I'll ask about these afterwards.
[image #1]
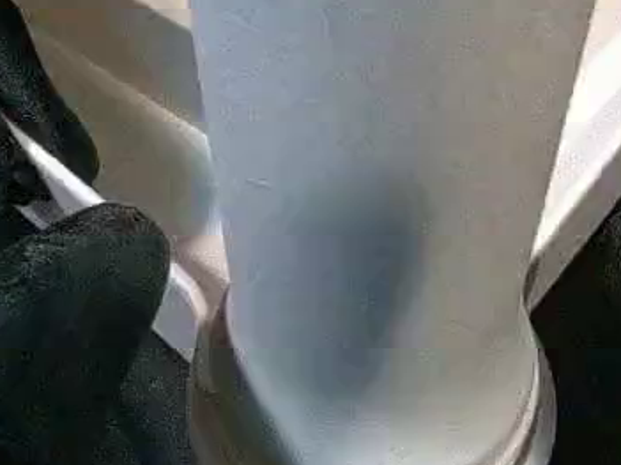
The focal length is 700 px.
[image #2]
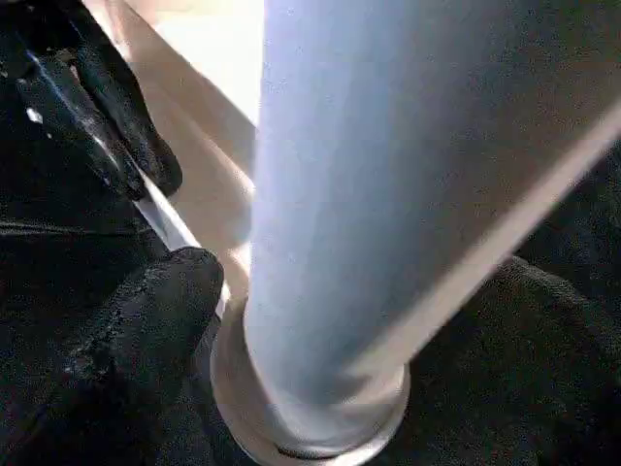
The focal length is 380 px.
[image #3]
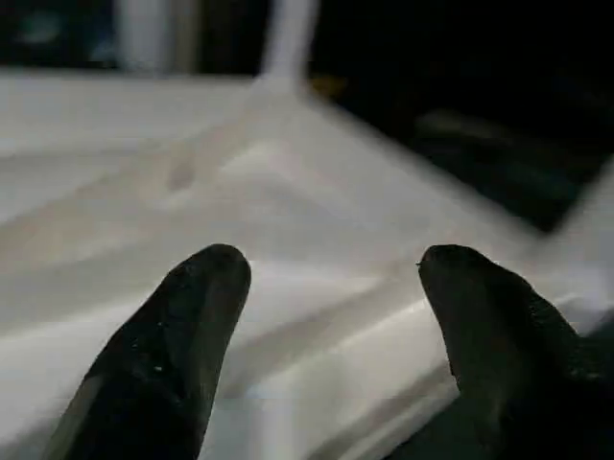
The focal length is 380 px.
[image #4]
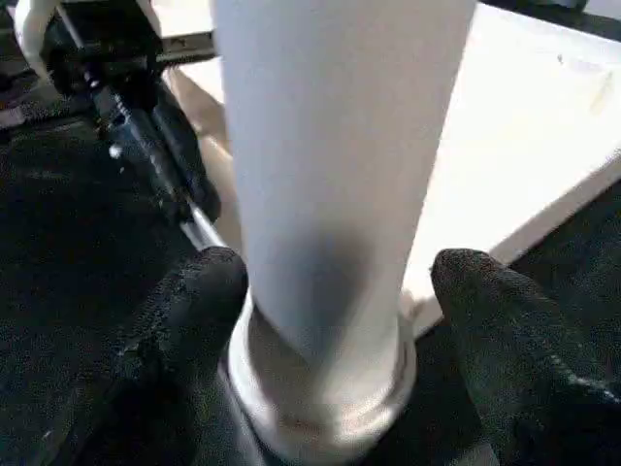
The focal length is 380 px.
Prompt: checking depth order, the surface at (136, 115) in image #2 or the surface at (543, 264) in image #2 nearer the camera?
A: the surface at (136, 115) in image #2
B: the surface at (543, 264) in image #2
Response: A

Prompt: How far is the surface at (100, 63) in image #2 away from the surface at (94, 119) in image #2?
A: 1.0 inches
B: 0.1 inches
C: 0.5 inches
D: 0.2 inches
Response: A

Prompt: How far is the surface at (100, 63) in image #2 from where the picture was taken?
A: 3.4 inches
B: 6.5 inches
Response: B

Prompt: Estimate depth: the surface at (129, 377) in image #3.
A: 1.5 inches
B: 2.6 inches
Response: B

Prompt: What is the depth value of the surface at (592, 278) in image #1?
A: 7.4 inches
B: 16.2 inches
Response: A

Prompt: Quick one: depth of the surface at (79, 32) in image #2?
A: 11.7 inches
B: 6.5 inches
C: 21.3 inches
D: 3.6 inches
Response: B

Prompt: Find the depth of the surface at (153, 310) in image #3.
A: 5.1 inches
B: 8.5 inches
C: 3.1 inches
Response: C

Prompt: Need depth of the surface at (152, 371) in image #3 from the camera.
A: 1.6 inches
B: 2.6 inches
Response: B

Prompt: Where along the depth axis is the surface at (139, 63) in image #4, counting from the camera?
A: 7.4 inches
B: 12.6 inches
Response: A

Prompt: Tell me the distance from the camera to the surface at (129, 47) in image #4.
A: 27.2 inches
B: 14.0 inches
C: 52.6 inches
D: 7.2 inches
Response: D

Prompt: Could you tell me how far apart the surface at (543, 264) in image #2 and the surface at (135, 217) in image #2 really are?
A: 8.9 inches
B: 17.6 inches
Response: A

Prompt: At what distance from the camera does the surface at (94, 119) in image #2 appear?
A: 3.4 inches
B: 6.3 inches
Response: B

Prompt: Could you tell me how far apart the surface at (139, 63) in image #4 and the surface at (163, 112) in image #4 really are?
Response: 1.0 inches.

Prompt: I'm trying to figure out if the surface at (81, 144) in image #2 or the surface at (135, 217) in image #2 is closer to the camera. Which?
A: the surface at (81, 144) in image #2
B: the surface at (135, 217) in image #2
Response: A

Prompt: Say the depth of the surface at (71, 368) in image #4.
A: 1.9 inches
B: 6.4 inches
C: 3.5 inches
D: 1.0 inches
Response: B

